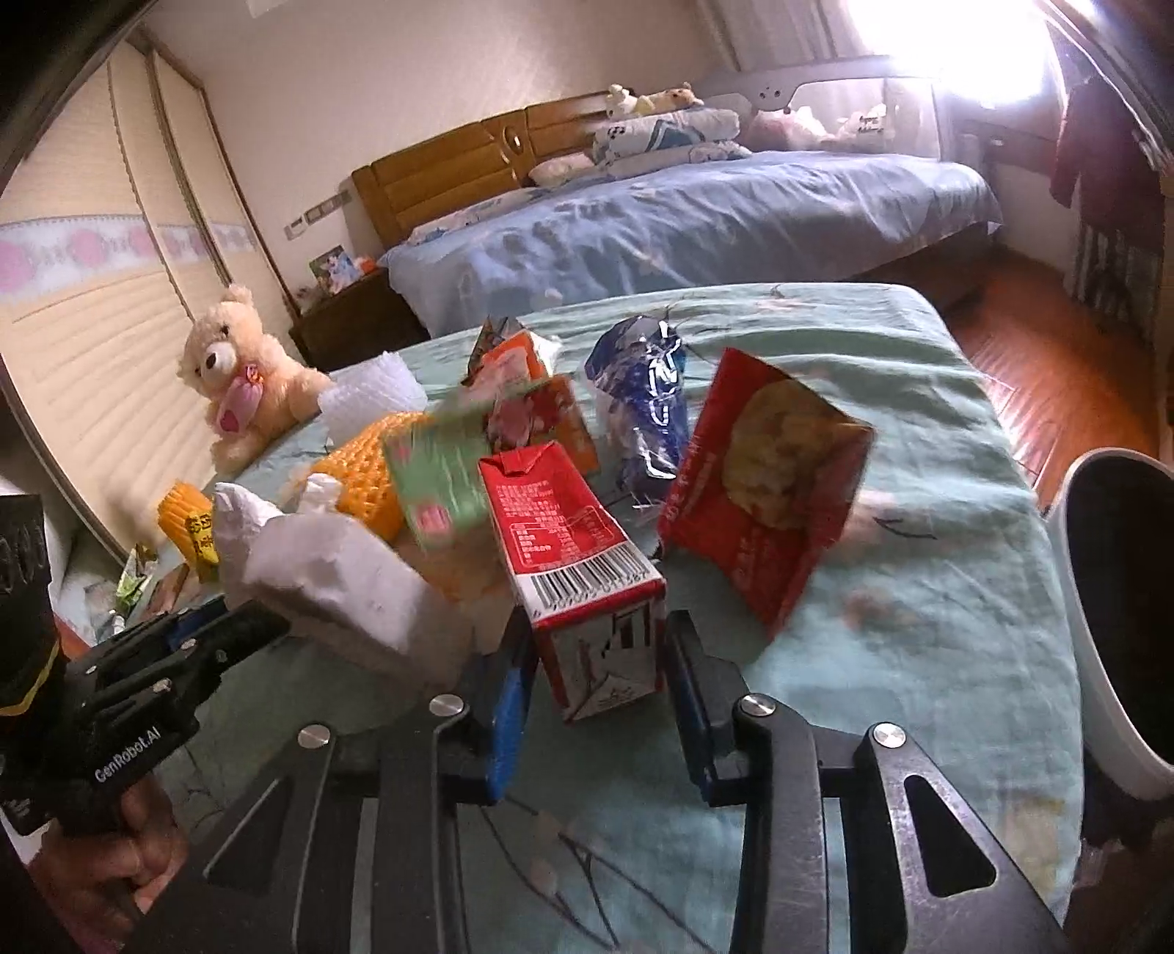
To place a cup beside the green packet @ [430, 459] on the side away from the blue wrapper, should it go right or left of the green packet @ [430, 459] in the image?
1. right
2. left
2

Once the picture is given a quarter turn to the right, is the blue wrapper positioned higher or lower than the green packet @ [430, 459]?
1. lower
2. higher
1

